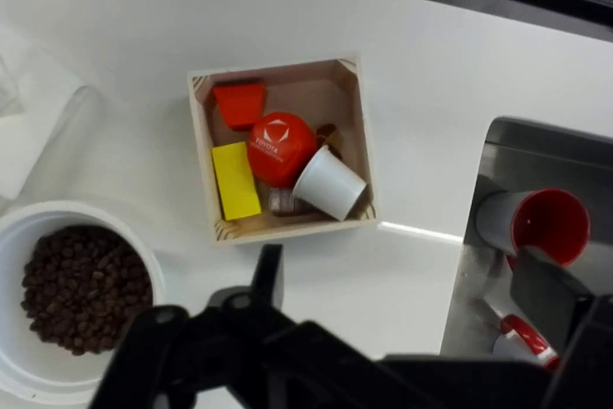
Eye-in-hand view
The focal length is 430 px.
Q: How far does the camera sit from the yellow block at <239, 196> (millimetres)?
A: about 352 mm
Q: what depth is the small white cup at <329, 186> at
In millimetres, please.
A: about 329 mm
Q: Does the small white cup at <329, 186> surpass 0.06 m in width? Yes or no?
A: no
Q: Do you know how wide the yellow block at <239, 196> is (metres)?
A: about 0.03 m
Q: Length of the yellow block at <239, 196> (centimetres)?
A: about 6 cm
